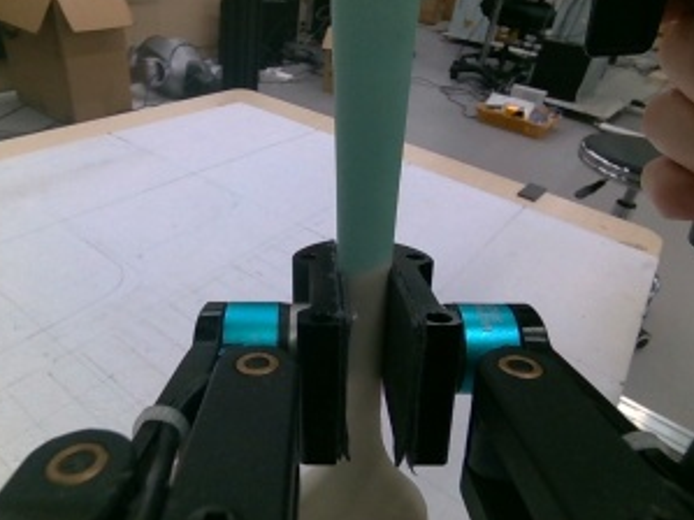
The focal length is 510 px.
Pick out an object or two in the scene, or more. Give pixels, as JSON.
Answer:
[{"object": "cream bowl", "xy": [363, 507]}]

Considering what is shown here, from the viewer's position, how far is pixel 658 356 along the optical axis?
4.640 feet

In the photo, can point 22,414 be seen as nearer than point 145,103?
Yes

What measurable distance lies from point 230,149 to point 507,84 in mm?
3318

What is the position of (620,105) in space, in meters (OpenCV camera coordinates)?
(1.776, -1.006, 3.411)

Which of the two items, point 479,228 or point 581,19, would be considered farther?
point 581,19

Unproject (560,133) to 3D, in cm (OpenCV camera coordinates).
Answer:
(119.7, -71.4, 293.3)

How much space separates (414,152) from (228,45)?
1.026 metres

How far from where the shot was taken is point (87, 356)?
260mm

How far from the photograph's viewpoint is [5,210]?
1.194 ft

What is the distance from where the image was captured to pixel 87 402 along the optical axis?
0.774ft

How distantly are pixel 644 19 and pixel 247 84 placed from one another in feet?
4.752

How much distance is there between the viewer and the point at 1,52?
7.304 ft

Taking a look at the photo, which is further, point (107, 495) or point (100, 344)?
point (100, 344)

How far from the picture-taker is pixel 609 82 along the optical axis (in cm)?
389.4

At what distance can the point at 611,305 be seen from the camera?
0.380m

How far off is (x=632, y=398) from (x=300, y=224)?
3.841ft

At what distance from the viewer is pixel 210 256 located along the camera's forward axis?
13.94 inches
